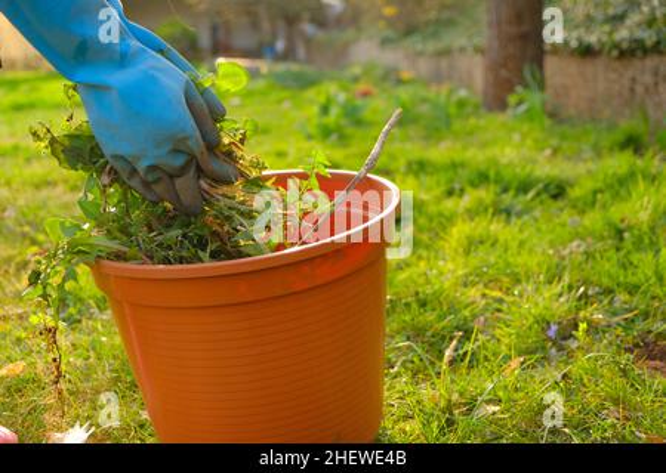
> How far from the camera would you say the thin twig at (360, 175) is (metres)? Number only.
1.129
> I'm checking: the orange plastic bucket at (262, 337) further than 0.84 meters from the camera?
yes
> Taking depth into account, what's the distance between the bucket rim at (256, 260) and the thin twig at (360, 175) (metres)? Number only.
0.163
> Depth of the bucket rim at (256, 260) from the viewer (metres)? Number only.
1.030
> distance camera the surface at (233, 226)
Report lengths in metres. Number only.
1.117
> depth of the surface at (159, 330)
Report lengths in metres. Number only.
1.078
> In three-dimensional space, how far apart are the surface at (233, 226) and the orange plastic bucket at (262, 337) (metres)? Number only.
0.123
